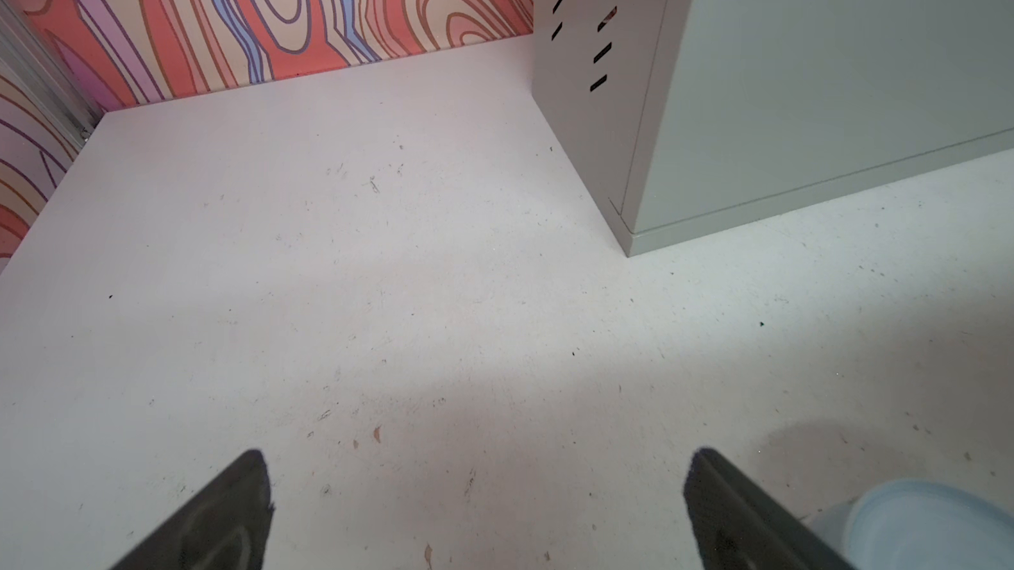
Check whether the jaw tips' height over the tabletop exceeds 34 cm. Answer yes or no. No
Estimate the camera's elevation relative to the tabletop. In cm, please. 24.9
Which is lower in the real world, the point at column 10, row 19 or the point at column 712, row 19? point at column 10, row 19
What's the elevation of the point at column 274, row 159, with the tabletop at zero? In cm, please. 0.0
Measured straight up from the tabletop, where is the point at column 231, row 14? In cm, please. 6.0
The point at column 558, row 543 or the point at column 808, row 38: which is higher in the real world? point at column 808, row 38
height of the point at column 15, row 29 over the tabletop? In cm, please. 8.7
